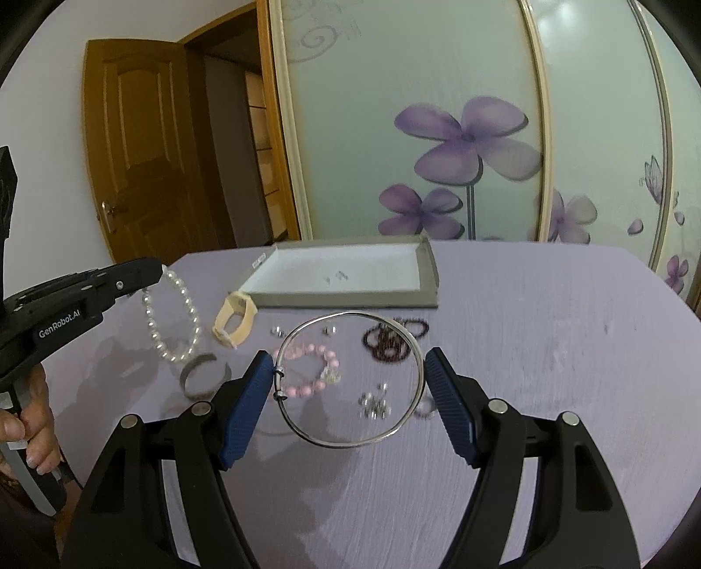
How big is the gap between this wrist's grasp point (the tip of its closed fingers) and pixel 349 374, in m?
0.131

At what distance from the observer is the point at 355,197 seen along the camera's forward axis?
32.81 inches

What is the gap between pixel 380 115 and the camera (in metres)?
0.685

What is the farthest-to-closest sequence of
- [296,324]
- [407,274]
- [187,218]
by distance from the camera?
[187,218] → [407,274] → [296,324]

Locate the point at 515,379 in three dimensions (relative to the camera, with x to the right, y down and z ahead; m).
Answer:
(0.157, 0.090, 0.210)

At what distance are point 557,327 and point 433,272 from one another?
7.68 inches

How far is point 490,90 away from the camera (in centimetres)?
56.8

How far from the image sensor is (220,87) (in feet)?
5.443

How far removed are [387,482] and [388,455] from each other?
24 millimetres

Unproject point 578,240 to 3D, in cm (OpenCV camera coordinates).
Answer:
(87.4, -17.0, 75.0)

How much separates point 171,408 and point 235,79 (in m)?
2.802

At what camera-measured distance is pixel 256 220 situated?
2.534 meters

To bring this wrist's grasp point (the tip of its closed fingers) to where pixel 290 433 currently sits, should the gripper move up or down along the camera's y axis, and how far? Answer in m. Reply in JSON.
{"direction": "down", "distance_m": 0.088}

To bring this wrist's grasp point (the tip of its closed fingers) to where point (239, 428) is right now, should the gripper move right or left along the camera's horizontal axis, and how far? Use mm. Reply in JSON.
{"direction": "left", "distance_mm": 35}

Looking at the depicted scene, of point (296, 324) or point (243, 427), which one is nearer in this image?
point (243, 427)

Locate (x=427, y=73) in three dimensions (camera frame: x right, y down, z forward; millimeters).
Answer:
(226, -615, 587)

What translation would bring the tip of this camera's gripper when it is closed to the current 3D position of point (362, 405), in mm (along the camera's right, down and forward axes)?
(10, 68, 86)

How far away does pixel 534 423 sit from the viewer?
0.063 m

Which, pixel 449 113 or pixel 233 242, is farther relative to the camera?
pixel 233 242

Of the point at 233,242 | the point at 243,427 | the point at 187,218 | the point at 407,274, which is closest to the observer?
the point at 243,427

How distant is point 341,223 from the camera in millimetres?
887

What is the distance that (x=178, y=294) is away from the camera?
1.457ft

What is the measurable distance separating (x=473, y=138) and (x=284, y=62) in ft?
2.081

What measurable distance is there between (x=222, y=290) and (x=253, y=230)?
2.228 metres

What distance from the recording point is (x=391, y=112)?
26.56 inches

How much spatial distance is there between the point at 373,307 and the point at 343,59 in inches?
29.74

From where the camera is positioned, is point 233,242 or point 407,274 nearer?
point 407,274
